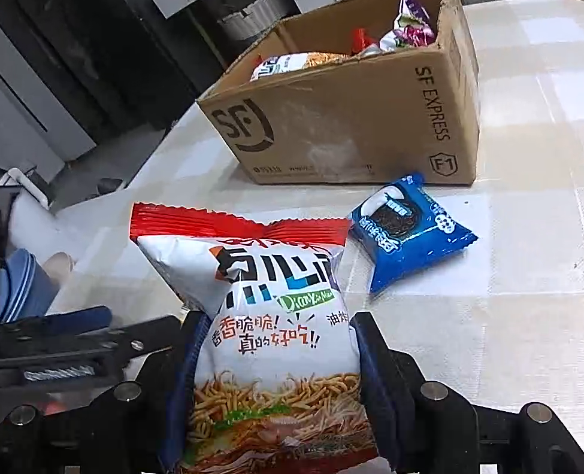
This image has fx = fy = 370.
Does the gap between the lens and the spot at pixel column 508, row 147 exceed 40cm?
Nope.

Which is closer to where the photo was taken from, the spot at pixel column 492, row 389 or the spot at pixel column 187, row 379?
spot at pixel column 187, row 379

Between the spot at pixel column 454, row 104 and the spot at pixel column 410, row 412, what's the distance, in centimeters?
18.2

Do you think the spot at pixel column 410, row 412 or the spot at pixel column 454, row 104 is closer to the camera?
spot at pixel column 410, row 412

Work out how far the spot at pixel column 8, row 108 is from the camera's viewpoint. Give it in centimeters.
251.3

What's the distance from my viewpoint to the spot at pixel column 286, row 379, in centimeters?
9.2

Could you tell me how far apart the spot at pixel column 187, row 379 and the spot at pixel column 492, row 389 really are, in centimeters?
14.7

